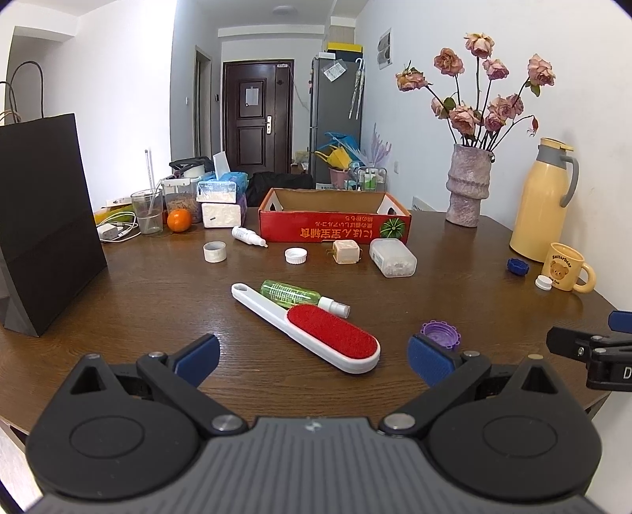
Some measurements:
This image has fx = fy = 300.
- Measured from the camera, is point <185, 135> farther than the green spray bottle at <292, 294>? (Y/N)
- Y
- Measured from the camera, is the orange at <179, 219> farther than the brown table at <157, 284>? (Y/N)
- Y
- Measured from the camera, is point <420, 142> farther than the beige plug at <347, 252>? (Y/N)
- Y
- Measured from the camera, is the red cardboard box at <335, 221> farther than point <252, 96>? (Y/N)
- N
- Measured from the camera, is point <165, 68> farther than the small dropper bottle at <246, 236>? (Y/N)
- Y
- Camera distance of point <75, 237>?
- around 417 millimeters
